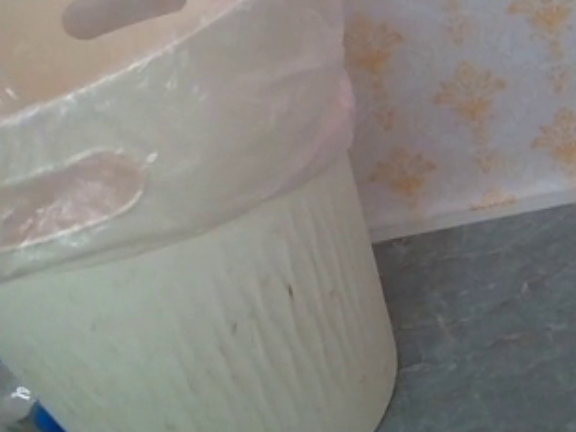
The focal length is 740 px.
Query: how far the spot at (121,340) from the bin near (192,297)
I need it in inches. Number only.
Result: 1.6
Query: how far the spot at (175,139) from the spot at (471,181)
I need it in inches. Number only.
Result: 15.8
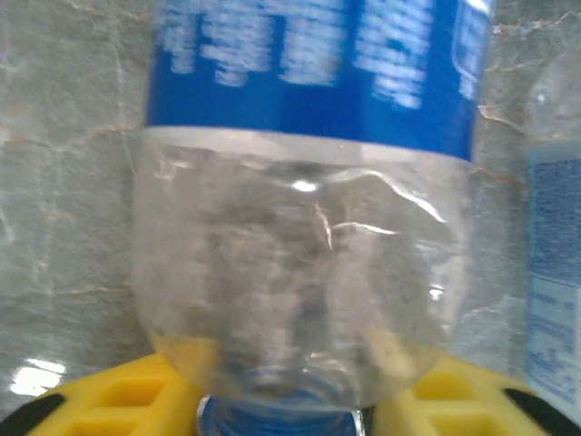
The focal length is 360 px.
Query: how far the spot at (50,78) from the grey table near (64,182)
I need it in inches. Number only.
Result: 0.9
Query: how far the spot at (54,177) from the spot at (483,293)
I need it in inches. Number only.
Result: 5.0
